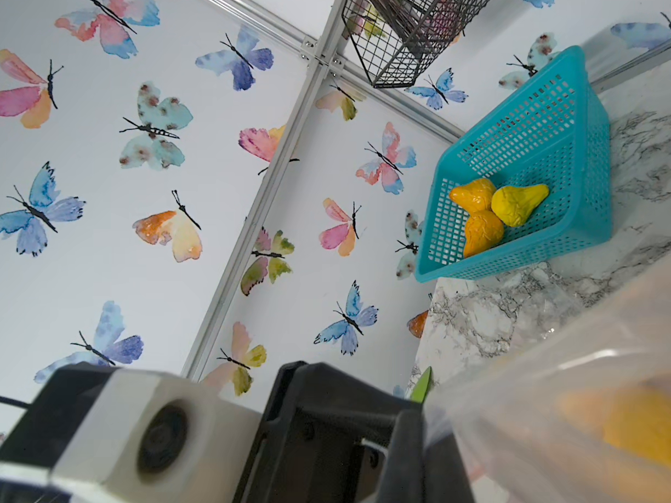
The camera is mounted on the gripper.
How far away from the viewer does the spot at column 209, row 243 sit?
74.3 centimeters
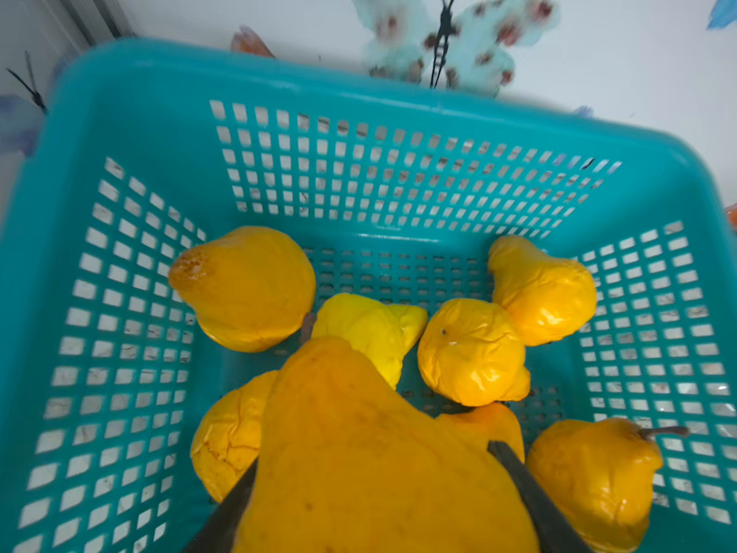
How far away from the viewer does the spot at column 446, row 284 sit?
24.9 centimeters
